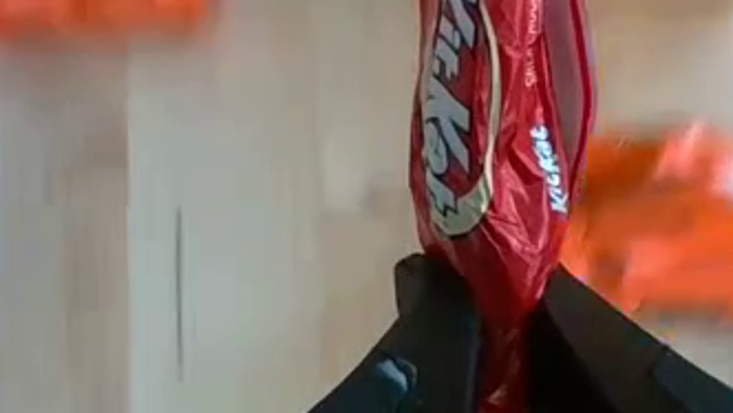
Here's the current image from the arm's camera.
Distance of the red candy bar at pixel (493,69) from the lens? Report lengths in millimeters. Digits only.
84
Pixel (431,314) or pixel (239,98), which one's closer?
pixel (431,314)
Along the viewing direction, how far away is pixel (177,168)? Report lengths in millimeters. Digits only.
179
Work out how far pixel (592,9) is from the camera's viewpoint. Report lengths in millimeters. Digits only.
196
